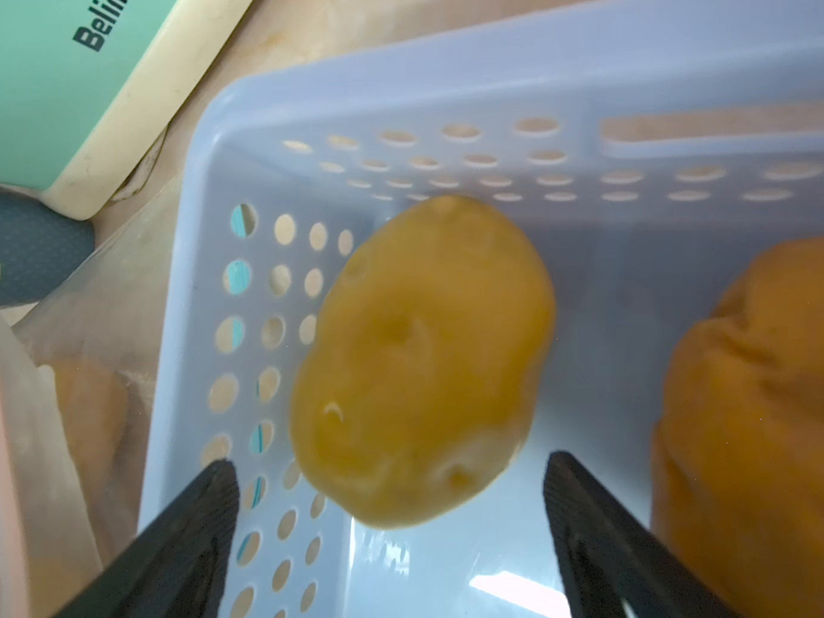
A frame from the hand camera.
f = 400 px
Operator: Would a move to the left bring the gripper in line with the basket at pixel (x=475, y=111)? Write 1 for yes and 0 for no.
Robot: 0
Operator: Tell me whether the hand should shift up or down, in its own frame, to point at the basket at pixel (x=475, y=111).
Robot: It's up in the gripper's frame.
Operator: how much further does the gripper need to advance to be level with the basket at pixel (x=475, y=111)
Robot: 1.5cm in the pointing direction.
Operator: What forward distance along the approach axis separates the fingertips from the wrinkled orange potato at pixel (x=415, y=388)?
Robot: Roughly 0.8cm ahead of the tips.
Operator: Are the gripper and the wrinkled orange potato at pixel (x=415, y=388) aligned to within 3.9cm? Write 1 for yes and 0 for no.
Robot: 1
